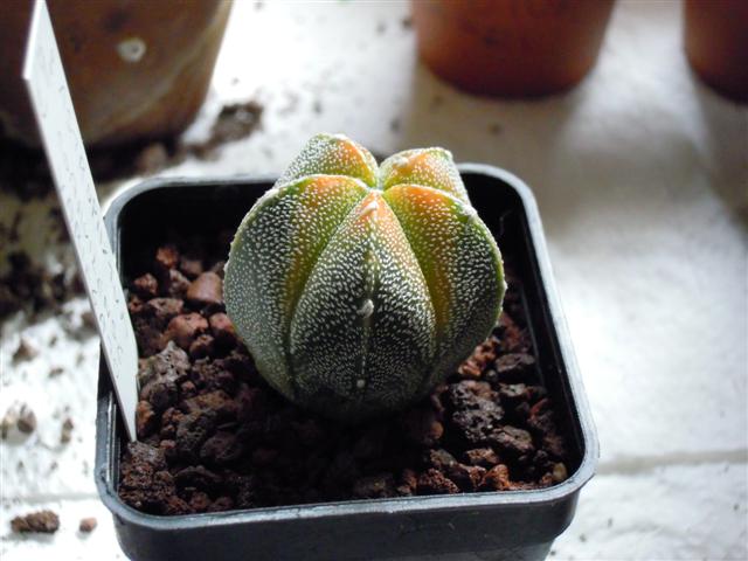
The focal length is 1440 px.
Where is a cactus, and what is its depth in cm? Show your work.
Position in the image: (361, 277)
Endpoints: (277, 389), (450, 156)
Size in pixels = √((450 − 277)² + (389 − 156)²) = 290 px
Actual size ≈ 3.8 cm
Depth = focal length × actual size ÷ size in pixels = 1440 × 3.8 ÷ 290 = 18.9 cm
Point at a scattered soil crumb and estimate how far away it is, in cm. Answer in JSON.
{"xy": [36, 523], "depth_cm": 23.3}
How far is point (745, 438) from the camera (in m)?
0.254
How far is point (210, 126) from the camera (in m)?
0.295
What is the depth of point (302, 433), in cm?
20.4
